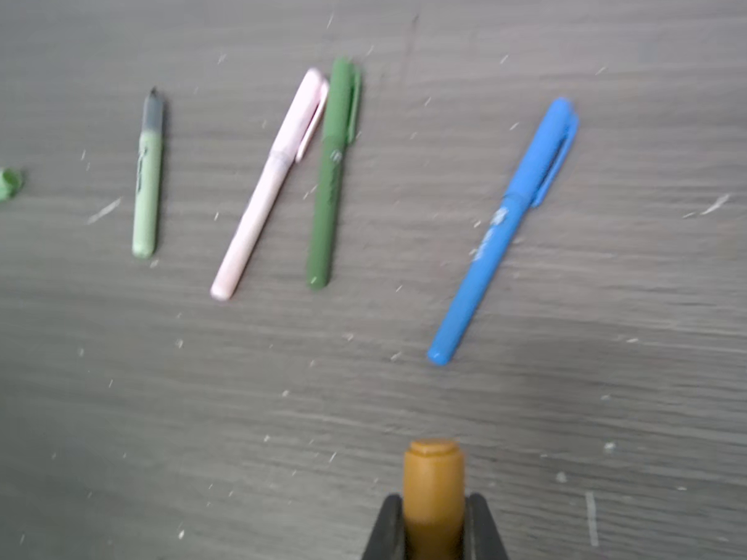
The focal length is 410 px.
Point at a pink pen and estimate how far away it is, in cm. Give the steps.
Pixel: (293, 137)
Edges: (219, 299), (321, 74)
Size in the image = sqrt((321 - 219)^2 + (299 - 74)^2) = 247 px
Actual size: about 13.9 cm
Distance from the camera = focal length * actual size / size in the image = 410 * 13.9 / 247 = 23.1 cm
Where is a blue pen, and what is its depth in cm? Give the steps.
Pixel: (548, 149)
Edges: (436, 363), (571, 105)
Size in the image = sqrt((571 - 436)^2 + (363 - 105)^2) = 291 px
Actual size: about 13.7 cm
Distance from the camera = focal length * actual size / size in the image = 410 * 13.7 / 291 = 19.3 cm
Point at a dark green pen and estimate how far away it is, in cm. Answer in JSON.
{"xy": [338, 126], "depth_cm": 23.6}
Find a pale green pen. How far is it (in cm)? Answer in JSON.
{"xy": [153, 106], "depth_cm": 27.7}
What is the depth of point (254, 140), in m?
0.259
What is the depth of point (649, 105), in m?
0.213
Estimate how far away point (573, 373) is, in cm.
17.3
